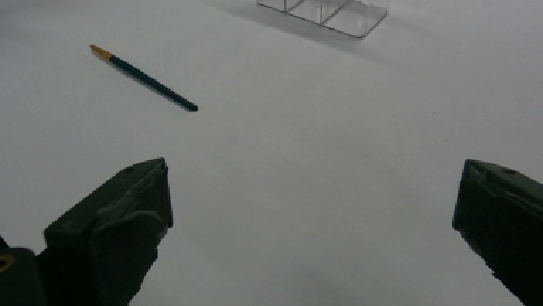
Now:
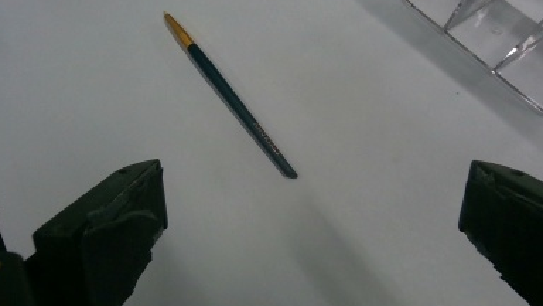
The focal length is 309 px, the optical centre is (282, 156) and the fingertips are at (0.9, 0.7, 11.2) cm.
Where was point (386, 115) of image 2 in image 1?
[256, 63]
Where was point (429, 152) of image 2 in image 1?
[287, 74]
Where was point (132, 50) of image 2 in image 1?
[68, 71]
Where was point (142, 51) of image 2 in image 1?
[76, 70]
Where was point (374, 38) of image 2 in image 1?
[241, 28]
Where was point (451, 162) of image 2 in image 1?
[302, 76]
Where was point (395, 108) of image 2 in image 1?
[261, 59]
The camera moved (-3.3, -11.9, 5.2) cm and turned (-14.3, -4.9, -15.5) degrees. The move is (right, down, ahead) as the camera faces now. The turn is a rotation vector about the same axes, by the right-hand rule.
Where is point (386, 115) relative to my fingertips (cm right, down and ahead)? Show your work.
Same point in image 1: (256, 63)
Lens distortion: small
Without the rotation = (256, 63) rotated by (14.3, 4.9, 15.5) degrees = (321, -30)
Parallax in y = -30 − 115 = -145 px
Pixels from centre = -30 − 156 = -186 px
Depth = (focal length × move down − pixels from centre × move ahead) / parallax = (309 × (-11.9) − (-186) × 5.2) / (-145) = (-3677.1 − (-967.2)) / (-145) = -2709.9 / (-145) = 18.7 cm
Right of the camera = (x − centre x) × depth / focal length = (386 − 282) × 18.7 / 309 = 6.3 cm
Down from the camera = (y − centre y) × depth / focal length = (115 − 156) × 18.7 / 309 = -2.5 cm
Offset = (right, down, depth) − fingertips = (6.3, -2.5, 18.7) − (0.9, 0.7, 11.2) = (5.4, -3.2, 7.5) cm
If I closed now, would that point be between the fingertips? no
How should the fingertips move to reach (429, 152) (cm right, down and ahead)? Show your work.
Same point in image 1: (287, 74)
Lens distortion: small
Without the rotation = (287, 74) rotated by (14.3, 4.9, 15.5) degrees = (351, -8)
Parallax in y = -8 − 152 = -160 px
Pixels from centre = -8 − 156 = -164 px
Depth = (focal length × move down − pixels from centre × move ahead) / parallax = (309 × (-11.9) − (-164) × 5.2) / (-160) = (-3677.1 − (-852.8)) / (-160) = -2824.3 / (-160) = 17.7 cm
Right of the camera = (x − centre x) × depth / focal length = (429 − 282) × 17.7 / 309 = 8.4 cm
Down from the camera = (y − centre y) × depth / focal length = (152 − 156) × 17.7 / 309 = -0.2 cm
Offset = (right, down, depth) − fingertips = (8.4, -0.2, 17.7) − (0.9, 0.7, 11.2) = (7.5, -0.9, 6.5) cm
If I closed now, would that point be between the fingertips? no
